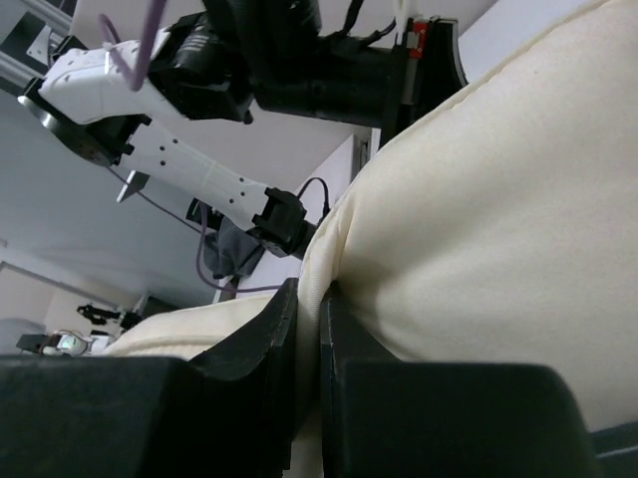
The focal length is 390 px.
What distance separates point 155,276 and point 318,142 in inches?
72.90

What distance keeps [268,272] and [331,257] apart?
715mm

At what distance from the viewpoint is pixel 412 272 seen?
14.6cm

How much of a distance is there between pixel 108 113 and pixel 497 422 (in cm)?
47.0

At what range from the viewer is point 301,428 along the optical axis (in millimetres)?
101

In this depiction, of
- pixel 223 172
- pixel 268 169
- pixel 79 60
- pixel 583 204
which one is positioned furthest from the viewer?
pixel 268 169

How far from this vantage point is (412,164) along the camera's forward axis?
5.66 inches

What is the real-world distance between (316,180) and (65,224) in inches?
76.25

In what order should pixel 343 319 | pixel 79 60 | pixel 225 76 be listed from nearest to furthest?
pixel 343 319, pixel 225 76, pixel 79 60

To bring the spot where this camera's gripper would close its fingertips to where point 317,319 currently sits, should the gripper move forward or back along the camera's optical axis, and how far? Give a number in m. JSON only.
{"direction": "back", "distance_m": 0.039}

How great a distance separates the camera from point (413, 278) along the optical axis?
146 millimetres

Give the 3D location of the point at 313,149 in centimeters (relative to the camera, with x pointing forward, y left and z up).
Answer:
(86.7, 3.2, 19.1)

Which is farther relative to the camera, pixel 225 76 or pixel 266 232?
pixel 266 232

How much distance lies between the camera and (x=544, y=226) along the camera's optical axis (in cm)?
13.8

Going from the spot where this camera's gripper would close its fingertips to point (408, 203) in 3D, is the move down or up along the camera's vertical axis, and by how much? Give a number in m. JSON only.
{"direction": "up", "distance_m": 0.031}

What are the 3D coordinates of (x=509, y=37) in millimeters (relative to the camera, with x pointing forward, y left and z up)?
(527, -248, 271)

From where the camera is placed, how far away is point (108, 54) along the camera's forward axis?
1.194 feet

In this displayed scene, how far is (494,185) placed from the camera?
140mm

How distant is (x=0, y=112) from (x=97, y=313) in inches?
43.94

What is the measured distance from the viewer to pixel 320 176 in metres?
0.863

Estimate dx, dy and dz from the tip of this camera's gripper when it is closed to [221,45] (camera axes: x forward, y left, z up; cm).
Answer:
(13.5, 7.2, 15.9)

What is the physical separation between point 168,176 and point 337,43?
1.070 feet

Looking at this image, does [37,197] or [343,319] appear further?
[37,197]

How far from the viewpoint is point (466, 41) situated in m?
0.626

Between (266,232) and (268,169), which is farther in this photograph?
(268,169)

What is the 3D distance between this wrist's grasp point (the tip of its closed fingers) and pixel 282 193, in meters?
0.443

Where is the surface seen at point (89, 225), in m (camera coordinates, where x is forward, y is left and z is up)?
(2.175, 1.339, 0.059)
